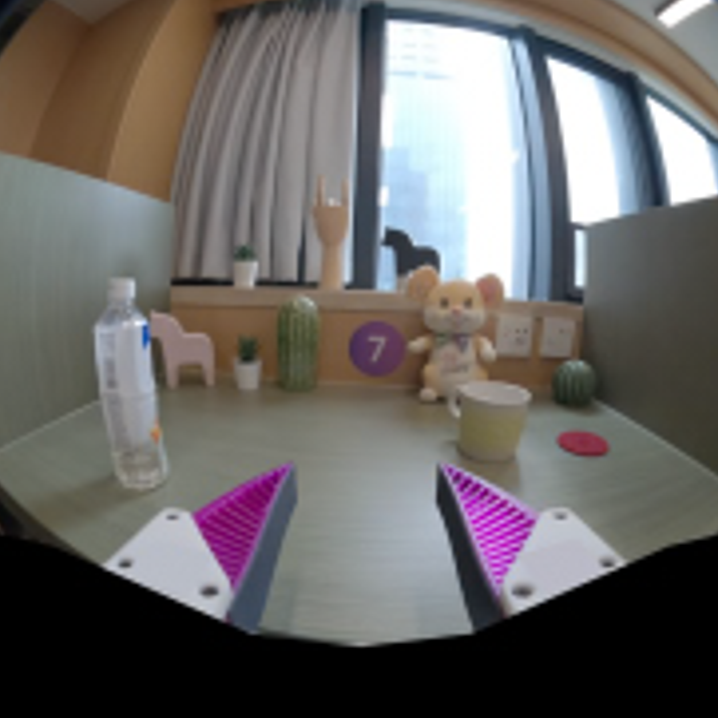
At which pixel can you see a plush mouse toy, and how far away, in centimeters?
[450, 327], 62.6 centimeters

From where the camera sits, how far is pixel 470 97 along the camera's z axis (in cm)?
114.3

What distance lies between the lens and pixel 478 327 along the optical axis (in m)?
0.632

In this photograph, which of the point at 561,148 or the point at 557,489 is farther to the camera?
the point at 561,148

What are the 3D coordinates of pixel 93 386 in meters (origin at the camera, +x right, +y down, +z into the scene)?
(-0.480, 0.061, 0.487)

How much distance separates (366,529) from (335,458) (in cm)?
14.3

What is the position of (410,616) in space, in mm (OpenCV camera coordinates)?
(34, 179, 186)

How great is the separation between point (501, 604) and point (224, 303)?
0.785 meters

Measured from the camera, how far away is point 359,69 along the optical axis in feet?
3.370

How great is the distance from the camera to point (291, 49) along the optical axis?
2.827 ft

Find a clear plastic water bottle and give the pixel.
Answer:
[128,386]

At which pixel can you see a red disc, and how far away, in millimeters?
(585, 446), 421 millimeters

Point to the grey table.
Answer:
[355, 485]

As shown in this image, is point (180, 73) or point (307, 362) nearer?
point (307, 362)

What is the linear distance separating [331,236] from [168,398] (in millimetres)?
513

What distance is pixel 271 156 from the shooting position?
2.999ft

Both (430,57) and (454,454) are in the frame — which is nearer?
(454,454)

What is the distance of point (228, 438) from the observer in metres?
0.455

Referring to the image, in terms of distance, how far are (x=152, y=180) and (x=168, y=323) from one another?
67.6 centimetres

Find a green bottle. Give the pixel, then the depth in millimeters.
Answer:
[299,343], 660 millimeters

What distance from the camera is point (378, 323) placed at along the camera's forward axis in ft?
2.379

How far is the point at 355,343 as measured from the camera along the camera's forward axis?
73.8 cm
